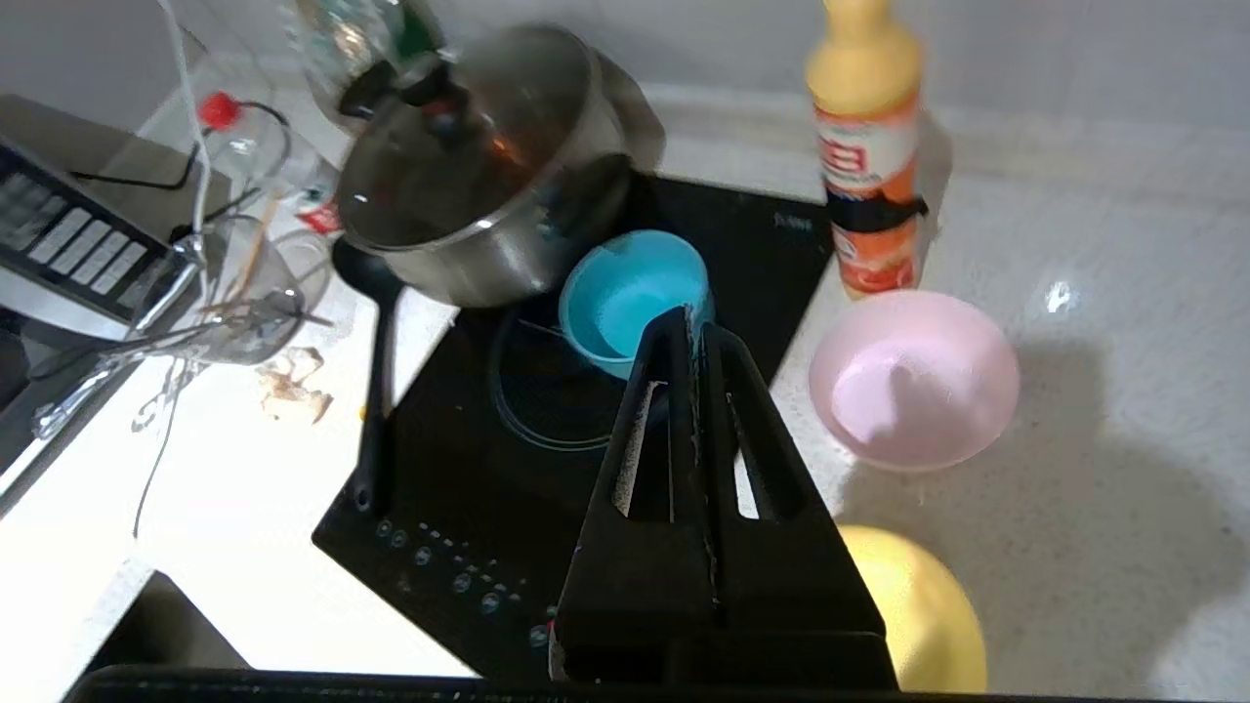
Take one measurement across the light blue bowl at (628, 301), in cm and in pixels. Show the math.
Real span ≈ 12.0 cm
Endpoints: (566, 342), (700, 255)
Apparent span = √((700 - 566)² + (342 - 255)²) = 160 px
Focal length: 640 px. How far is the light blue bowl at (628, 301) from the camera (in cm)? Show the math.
Distance from the camera = focal length × real span / apparent span = 640 × 12.0 / 160 = 48.0 cm
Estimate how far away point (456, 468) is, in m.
0.518
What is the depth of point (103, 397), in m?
0.747
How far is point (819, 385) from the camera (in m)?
0.450
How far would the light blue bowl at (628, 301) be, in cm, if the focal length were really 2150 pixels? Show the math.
Distance from the camera = focal length × real span / apparent span = 2150 × 12.0 / 160 = 161.2 cm
